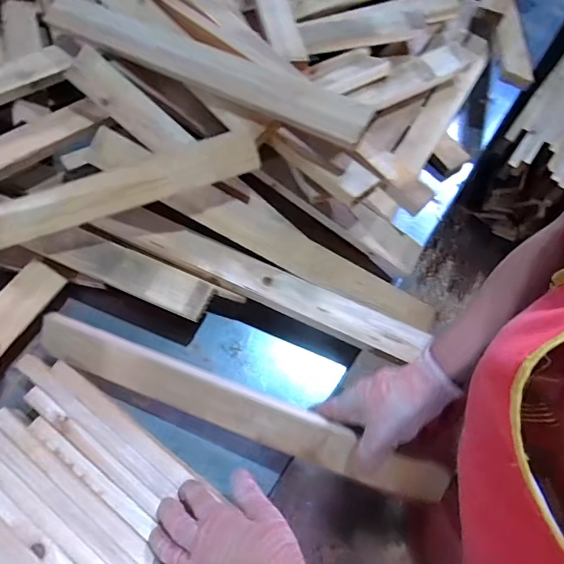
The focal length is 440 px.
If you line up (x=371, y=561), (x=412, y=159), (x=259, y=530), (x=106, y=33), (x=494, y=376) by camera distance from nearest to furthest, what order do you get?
(x=494, y=376), (x=259, y=530), (x=106, y=33), (x=412, y=159), (x=371, y=561)

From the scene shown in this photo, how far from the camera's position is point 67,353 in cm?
54.5

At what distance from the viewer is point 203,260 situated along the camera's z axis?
58.1 centimetres

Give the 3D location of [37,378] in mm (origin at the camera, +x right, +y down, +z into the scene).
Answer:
(-290, 115, 521)

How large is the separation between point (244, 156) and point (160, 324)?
26.1 centimetres

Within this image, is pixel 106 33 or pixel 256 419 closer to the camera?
pixel 256 419

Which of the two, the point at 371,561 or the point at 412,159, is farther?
the point at 371,561

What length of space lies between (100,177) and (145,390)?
26.7 centimetres

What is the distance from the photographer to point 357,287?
22.87 inches

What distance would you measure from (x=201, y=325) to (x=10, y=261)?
0.880ft

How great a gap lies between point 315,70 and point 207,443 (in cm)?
57.7

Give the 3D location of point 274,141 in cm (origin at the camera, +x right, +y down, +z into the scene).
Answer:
(-1.0, -17.8, 55.9)

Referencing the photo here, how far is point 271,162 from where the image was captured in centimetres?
59.0

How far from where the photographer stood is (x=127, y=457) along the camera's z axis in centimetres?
49.7

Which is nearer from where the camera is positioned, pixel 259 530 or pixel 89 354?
pixel 259 530

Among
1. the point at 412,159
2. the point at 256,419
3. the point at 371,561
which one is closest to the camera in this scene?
the point at 256,419

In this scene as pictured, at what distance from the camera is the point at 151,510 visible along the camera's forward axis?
480 millimetres

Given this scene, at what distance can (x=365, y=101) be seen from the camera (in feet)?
2.274

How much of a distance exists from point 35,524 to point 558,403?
51.0 cm

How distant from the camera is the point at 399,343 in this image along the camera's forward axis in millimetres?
554

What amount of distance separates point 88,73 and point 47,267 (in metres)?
0.257

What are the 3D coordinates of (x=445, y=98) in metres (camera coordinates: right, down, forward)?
(0.288, -0.323, 0.775)

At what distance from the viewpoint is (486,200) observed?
1305 millimetres
